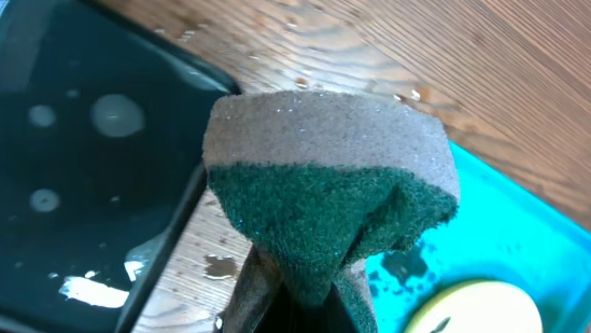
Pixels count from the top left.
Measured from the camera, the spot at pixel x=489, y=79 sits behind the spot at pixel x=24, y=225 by 68 mm.
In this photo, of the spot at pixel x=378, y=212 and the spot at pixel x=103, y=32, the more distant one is the spot at pixel x=103, y=32.
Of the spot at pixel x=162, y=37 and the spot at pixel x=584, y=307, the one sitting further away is the spot at pixel x=584, y=307.
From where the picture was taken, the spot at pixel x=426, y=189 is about 72 mm away.
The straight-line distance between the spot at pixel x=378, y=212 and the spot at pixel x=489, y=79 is 329 mm.
